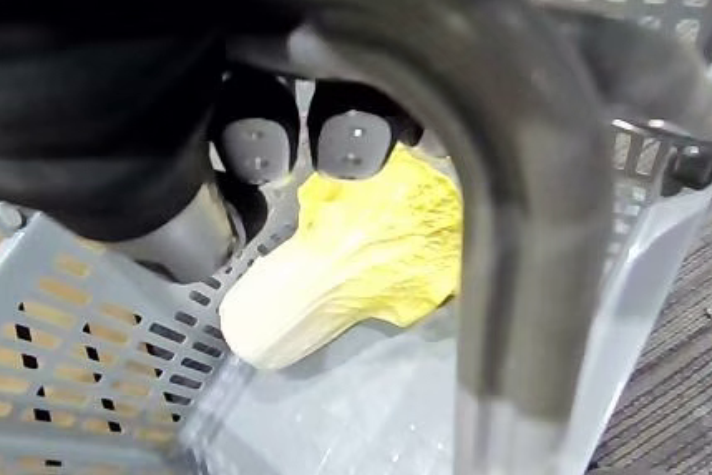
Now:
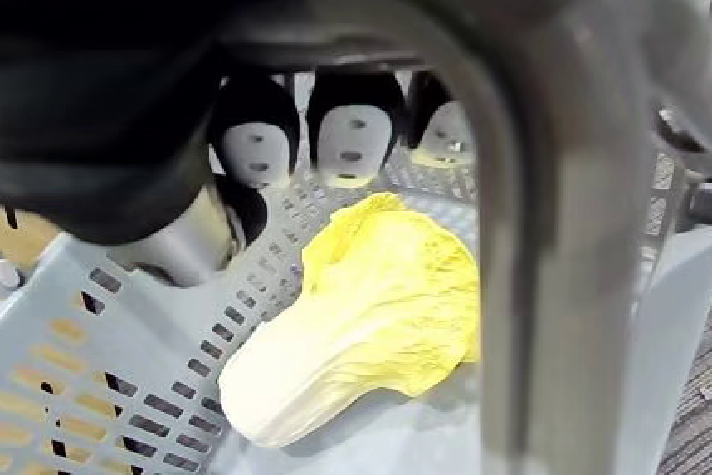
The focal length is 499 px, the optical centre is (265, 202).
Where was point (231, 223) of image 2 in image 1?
on the gripper
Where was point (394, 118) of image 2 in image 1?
on the gripper
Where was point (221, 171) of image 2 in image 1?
on the gripper
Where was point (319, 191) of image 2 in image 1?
hidden
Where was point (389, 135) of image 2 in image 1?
on the gripper
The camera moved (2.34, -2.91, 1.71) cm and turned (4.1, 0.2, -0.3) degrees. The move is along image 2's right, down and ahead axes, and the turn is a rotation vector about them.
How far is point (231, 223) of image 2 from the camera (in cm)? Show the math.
Same point in image 1: it moves with the camera, so can't triangulate
Depth ≈ 9.8 cm
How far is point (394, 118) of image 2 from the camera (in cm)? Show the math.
Same point in image 1: it moves with the camera, so can't triangulate
Depth ≈ 9.1 cm
